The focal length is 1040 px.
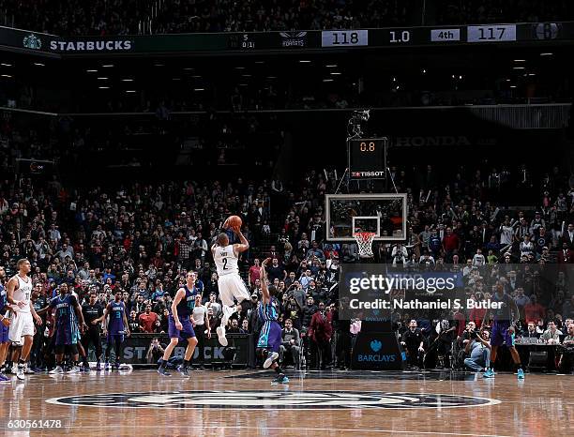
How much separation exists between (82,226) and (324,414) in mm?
24146

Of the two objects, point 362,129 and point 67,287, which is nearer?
point 67,287

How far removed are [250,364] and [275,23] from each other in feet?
60.0

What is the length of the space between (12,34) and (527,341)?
77.4 ft

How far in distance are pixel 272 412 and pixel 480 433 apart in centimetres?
322

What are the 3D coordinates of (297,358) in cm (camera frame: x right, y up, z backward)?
(26, -336, -2491)

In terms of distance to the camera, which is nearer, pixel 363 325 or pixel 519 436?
pixel 519 436

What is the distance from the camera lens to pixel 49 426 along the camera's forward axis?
1139cm

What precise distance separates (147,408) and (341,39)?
26879mm

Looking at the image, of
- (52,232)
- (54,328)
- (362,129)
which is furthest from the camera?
(362,129)

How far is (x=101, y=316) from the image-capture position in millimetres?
24516

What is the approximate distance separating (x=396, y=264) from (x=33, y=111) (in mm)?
23273

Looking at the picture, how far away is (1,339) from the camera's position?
19938mm

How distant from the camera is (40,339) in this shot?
2439 centimetres

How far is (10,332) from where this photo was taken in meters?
20.0

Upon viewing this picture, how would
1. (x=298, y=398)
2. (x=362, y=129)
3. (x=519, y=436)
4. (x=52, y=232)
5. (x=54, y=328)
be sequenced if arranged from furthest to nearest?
(x=362, y=129) > (x=52, y=232) > (x=54, y=328) > (x=298, y=398) > (x=519, y=436)

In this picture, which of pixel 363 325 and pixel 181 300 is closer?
pixel 181 300

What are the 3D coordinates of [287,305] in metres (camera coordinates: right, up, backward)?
(0.01, -2.19, -26.25)

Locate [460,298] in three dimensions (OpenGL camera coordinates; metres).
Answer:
(4.10, -1.89, -24.47)

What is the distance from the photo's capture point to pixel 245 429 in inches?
440

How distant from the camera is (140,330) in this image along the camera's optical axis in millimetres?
26656

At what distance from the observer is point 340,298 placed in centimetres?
2533

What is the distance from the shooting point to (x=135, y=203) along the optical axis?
37.4 meters
